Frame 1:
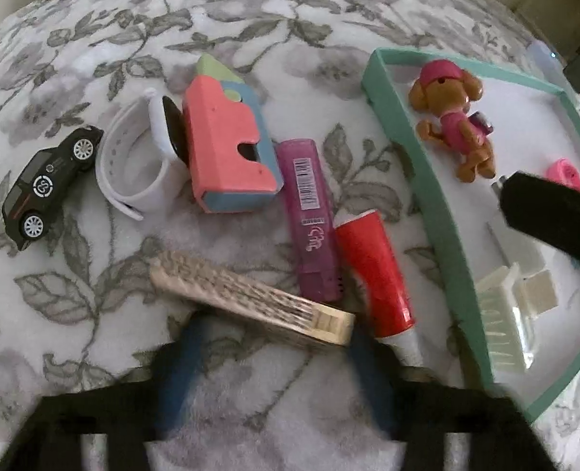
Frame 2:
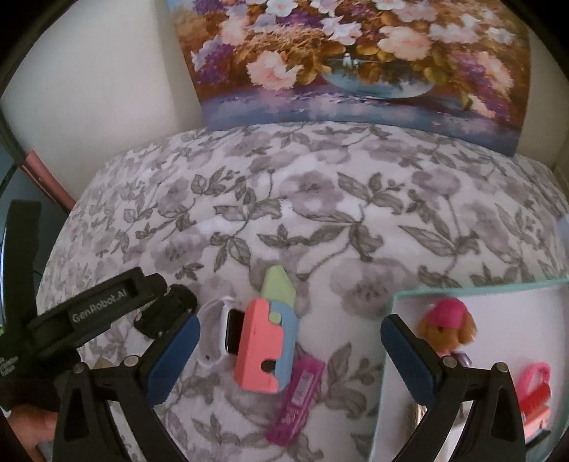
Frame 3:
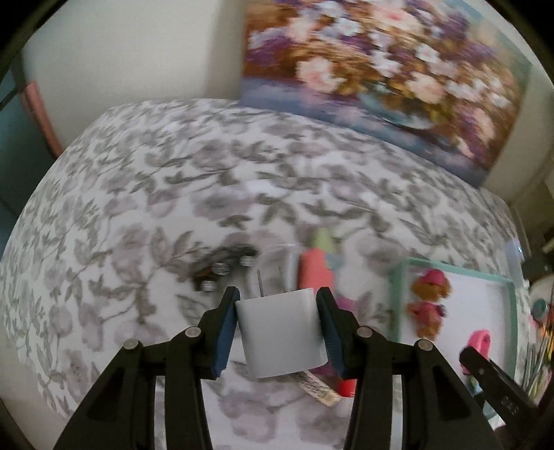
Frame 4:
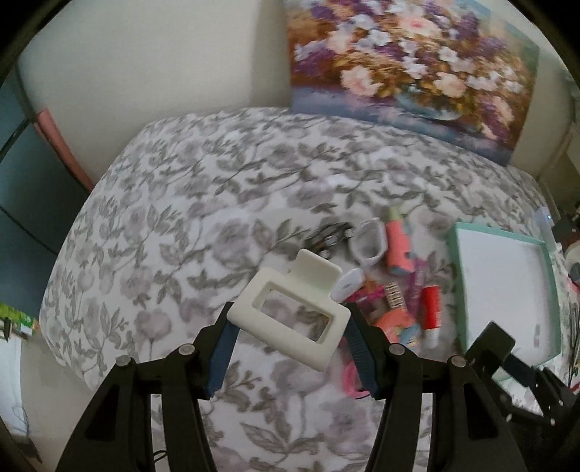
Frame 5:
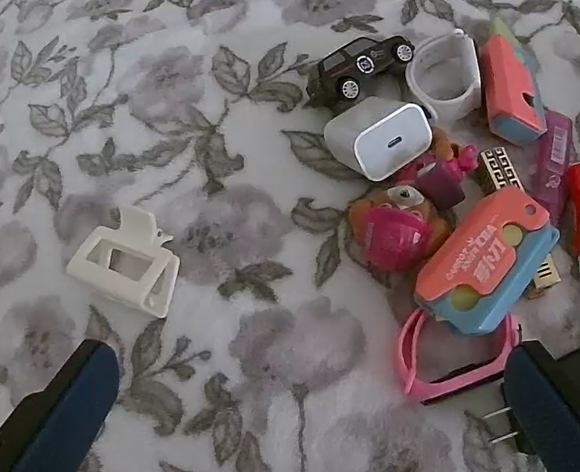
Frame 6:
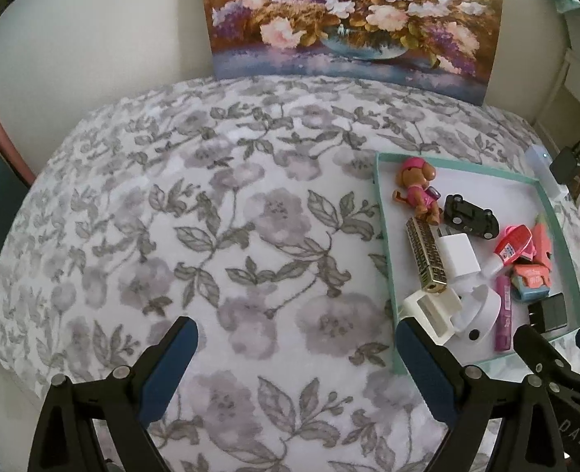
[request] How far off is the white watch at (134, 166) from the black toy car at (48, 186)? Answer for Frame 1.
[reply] 4.8 cm
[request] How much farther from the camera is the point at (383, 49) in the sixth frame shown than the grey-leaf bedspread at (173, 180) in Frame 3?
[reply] 8.7 cm
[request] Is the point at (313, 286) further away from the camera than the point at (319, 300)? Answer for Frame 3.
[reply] Yes
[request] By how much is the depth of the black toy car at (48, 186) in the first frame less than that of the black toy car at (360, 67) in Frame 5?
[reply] 14.3 cm
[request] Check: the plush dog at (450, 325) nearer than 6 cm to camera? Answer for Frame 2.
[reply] No
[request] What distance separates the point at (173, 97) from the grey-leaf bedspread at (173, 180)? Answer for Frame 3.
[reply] 35.5 cm
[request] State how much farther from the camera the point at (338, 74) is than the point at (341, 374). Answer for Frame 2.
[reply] 8.7 cm
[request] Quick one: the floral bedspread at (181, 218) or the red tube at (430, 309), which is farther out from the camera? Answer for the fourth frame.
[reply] The floral bedspread
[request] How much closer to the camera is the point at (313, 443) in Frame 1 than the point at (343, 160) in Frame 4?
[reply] 24.8 cm
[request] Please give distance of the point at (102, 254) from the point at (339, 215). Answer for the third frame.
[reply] 31.3 cm
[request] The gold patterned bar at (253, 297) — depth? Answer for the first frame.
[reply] 11.0 cm
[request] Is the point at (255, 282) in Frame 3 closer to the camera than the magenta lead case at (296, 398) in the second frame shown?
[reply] No
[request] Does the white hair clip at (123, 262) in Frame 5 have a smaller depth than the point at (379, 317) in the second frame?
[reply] No
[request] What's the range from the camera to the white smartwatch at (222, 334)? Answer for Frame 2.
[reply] 14.6 cm
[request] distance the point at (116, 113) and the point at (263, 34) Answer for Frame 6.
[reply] 39.6 cm
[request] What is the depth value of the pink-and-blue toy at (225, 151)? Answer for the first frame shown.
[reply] 11.5 cm
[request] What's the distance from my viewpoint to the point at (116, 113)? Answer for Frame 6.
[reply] 46.6 cm
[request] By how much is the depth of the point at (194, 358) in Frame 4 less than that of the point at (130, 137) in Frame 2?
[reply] 37.8 cm
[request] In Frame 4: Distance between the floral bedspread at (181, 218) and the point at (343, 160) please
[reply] 28.7 cm
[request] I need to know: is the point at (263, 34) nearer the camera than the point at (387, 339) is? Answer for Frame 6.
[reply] No
